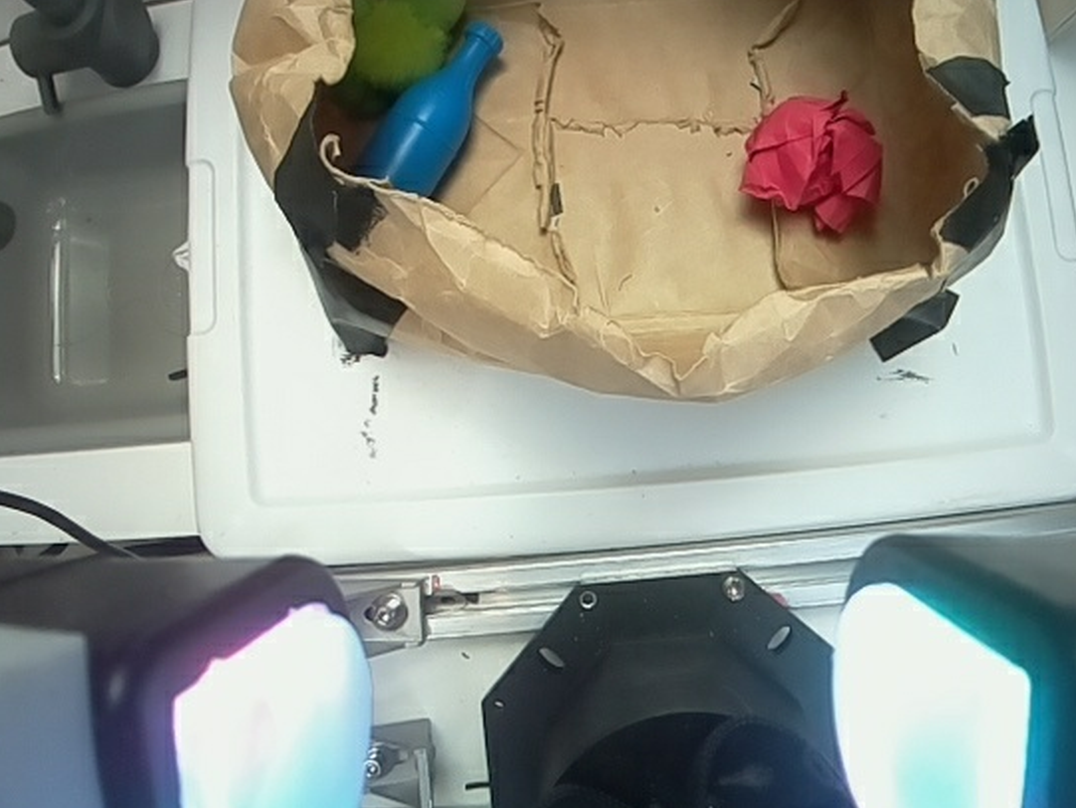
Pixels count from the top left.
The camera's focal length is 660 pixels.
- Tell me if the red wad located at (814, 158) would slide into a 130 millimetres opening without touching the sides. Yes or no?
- yes
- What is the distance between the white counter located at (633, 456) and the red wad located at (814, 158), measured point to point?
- 14.2 centimetres
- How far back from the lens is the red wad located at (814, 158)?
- 24.8 centimetres
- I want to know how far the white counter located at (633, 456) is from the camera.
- 28.7 centimetres
